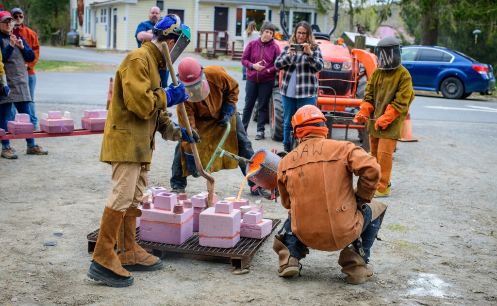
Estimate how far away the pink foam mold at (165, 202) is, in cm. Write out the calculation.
Edge pixels: (153, 201), (177, 201)
Real size ≈ 19.7 cm
Size in the image = 177 − 153 = 24 px
Focal length ≈ 490 px
Depth = focal length × real size / size in the image = 490 × 19.7 / 24 = 402.2 cm
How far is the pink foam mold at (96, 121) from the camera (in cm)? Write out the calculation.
Edge pixels: (81, 118), (106, 118)
Real size ≈ 30.1 cm
Size in the image = 106 − 81 = 25 px
Depth = focal length × real size / size in the image = 490 × 30.1 / 25 = 590.0 cm
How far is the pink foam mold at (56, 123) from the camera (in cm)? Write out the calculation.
Edge pixels: (39, 122), (73, 121)
Real size ≈ 39.5 cm
Size in the image = √((73 − 39)² + (122 − 121)²) = 34 px
Depth = focal length × real size / size in the image = 490 × 39.5 / 34 = 569.3 cm
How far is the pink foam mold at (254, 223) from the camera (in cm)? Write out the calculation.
Edge pixels: (240, 224), (272, 224)
Real size ≈ 28.2 cm
Size in the image = 272 − 240 = 32 px
Depth = focal length × real size / size in the image = 490 × 28.2 / 32 = 431.8 cm
